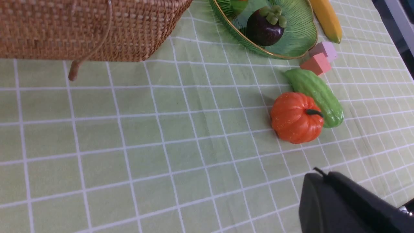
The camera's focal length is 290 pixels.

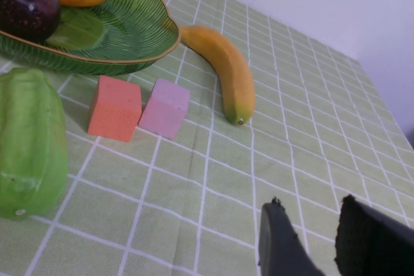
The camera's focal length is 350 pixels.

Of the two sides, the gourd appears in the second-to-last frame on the right.
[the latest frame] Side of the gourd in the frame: left.
